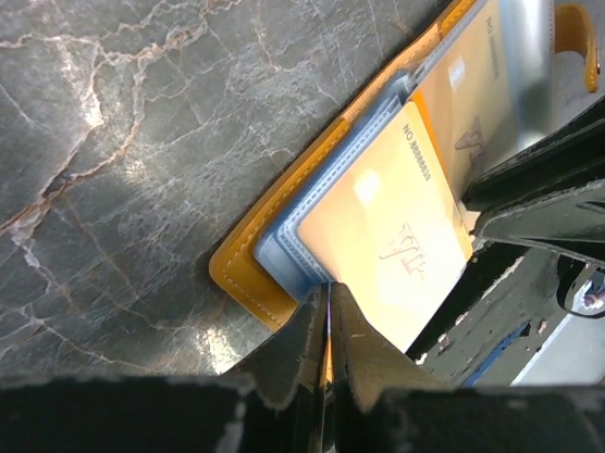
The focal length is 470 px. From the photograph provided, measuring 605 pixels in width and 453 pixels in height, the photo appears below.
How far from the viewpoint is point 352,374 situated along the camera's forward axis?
7.7 cm

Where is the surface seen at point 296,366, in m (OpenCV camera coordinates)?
(-0.001, 0.025, 0.082)

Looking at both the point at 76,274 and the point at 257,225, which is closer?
the point at 76,274

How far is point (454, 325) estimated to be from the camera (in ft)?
0.78

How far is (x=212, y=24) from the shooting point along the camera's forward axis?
105 mm

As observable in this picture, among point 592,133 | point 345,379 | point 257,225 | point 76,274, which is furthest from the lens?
point 592,133

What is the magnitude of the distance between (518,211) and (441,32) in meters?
0.07

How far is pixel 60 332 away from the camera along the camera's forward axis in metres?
0.11

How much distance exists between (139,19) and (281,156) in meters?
0.05

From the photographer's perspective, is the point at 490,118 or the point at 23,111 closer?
the point at 23,111

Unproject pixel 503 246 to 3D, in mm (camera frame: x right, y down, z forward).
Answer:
(114, 11, 261)

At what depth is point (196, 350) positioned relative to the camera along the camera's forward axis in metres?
0.13

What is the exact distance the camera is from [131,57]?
96mm

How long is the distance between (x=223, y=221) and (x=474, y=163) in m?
0.11

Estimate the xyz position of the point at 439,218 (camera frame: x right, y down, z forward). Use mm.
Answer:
(50, -3, 170)

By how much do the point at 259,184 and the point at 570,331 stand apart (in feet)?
1.24

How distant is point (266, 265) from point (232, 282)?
0.01 meters

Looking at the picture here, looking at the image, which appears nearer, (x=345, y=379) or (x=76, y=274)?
(x=345, y=379)

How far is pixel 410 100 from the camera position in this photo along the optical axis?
143 millimetres

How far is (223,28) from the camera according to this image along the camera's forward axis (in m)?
0.11

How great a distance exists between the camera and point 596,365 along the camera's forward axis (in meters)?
0.53

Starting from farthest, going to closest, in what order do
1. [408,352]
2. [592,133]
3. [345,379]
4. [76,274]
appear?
[408,352]
[592,133]
[76,274]
[345,379]
